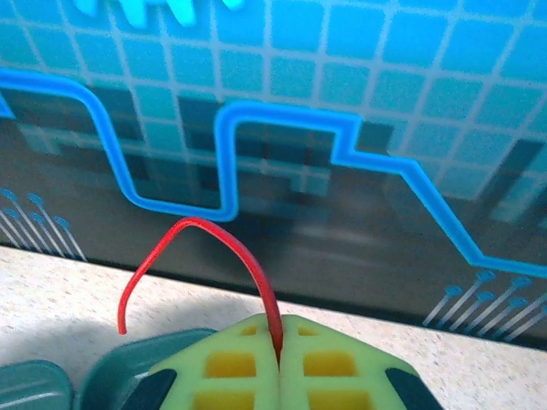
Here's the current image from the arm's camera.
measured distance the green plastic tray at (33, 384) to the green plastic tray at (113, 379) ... 0.086 metres.
